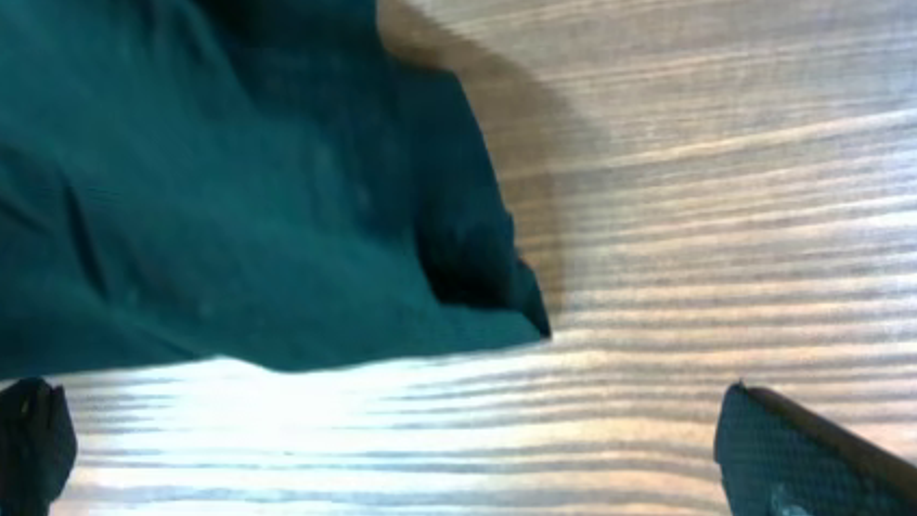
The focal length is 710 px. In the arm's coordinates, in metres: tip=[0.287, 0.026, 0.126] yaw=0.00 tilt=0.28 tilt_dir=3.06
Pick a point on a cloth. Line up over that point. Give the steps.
Cloth: at (85, 157)
Spot straight below the gripper: (518, 101)
Error right in the picture ~ -0.161 m
Error up in the picture ~ -0.036 m
Picture right, in the arm's axes = (cos(yaw), sin(yaw)) = (cos(0.00), sin(0.00)) = (1.000, 0.000)
Picture up, in the arm's axes = (-sin(yaw), cos(yaw)) = (0.000, 1.000)
Move = error right * picture right + error up * picture up = -0.161 * (1.000, 0.000) + (-0.036) * (0.000, 1.000) = (-0.161, -0.036) m
Goal = tip + move = (0.287, 0.026) + (-0.161, -0.036) = (0.126, -0.010) m
Distance to move = sqrt((-0.161)**2 + (-0.036)**2) = 0.165 m
Lined up to begin with (within 0.02 m)? 0.165 >= 0.02, so no
